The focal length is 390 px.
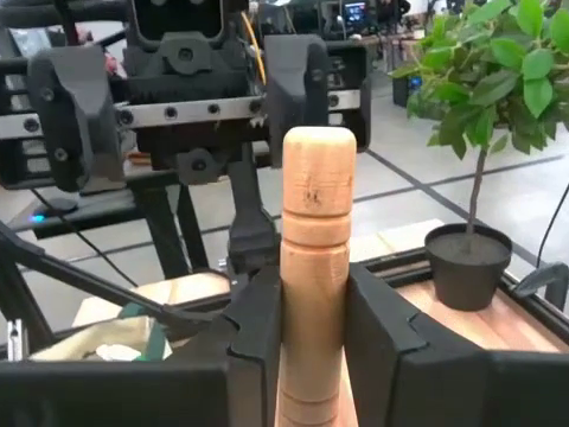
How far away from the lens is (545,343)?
521 mm

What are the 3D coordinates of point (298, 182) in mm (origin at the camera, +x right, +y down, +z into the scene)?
(3, -7, 90)

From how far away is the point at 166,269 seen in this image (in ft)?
3.73

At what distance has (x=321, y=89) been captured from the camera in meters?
0.17

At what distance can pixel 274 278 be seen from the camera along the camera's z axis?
0.09m

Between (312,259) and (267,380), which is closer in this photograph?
(267,380)

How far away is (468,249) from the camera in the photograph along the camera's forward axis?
0.58m

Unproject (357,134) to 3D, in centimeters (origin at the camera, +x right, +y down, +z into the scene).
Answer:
(4.0, -4.3, 21.4)

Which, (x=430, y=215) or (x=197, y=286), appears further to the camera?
(x=430, y=215)

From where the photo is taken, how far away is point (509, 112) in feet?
1.35

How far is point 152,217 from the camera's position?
3.461 ft

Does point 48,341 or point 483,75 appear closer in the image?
point 483,75

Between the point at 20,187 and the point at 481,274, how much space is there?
547mm

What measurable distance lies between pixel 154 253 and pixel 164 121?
2.57m

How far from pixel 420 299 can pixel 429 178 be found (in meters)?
2.74

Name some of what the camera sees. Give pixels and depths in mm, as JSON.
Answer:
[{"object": "wooden handle", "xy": [315, 298], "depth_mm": 94}]

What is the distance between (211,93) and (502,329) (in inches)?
21.53

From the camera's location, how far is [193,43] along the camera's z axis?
183mm
